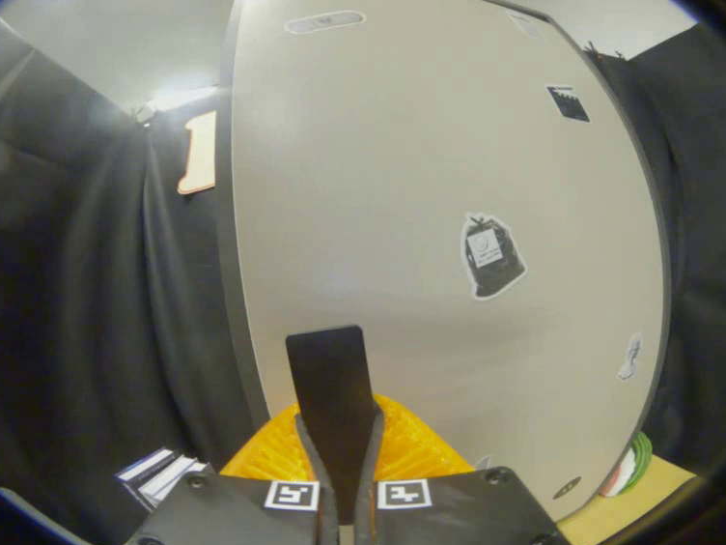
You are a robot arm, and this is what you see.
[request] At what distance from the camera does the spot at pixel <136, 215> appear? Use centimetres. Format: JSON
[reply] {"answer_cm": 79.3}
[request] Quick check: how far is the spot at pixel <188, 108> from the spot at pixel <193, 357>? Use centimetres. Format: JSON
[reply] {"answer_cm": 100.7}
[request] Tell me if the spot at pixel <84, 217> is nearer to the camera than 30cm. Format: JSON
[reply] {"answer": false}
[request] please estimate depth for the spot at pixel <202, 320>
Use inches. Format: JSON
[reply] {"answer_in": 31.2}
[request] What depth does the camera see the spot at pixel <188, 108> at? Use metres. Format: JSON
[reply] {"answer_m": 0.907}
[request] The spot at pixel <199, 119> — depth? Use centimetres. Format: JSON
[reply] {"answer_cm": 89.3}
